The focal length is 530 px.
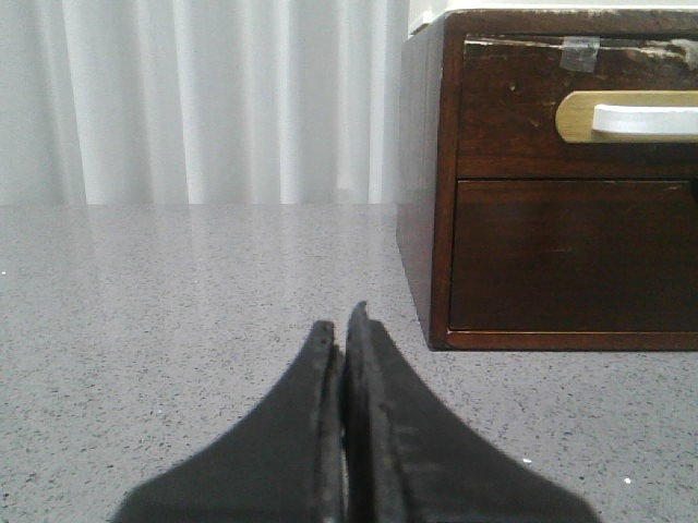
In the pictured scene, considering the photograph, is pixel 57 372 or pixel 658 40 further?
pixel 57 372

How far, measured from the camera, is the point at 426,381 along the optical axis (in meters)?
0.321

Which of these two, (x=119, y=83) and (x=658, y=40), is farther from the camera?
(x=119, y=83)

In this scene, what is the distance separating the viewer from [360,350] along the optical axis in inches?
4.16

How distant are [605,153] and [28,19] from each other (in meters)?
0.732

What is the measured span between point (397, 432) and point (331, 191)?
28.04 inches

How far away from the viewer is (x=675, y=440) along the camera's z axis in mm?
269

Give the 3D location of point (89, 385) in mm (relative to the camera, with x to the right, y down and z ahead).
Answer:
(-154, 88, 320)

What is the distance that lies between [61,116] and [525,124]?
26.16 inches

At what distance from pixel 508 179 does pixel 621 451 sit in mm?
157

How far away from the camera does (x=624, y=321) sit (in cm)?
34.8

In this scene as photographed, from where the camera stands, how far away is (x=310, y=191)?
0.777 meters

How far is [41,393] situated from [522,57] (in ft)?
1.102

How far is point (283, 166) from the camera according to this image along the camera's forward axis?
76.5 cm

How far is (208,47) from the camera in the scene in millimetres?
717

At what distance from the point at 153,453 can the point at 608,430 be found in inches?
8.98

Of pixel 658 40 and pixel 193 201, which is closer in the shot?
pixel 658 40

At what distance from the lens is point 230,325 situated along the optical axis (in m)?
0.394

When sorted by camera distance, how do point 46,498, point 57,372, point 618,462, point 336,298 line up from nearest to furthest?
point 46,498 < point 618,462 < point 57,372 < point 336,298

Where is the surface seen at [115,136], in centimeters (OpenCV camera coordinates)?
(-32.7, -14.0, 75.0)

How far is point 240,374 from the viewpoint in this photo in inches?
12.98

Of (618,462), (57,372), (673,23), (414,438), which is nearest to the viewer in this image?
(414,438)

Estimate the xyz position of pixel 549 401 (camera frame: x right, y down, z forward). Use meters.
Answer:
(0.112, 0.092, 0.302)
